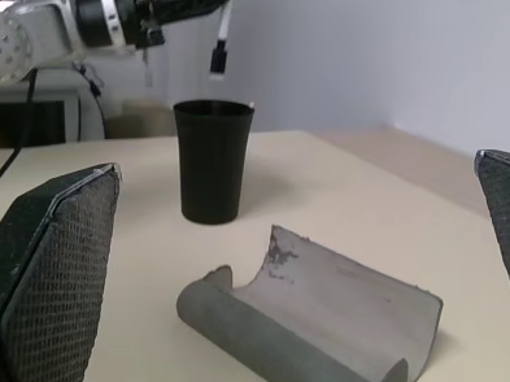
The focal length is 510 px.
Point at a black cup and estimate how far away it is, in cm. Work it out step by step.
Location: (214, 195)
Opposite edges: (179, 162), (243, 162)
Apparent size = 243 - 179 = 64 px
Physical size ≈ 6.2 cm
Distance = focal length × physical size / apparent size = 510 × 6.2 / 64 = 49.4 cm
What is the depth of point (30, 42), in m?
0.437
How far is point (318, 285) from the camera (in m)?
0.392
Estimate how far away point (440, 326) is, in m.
0.373
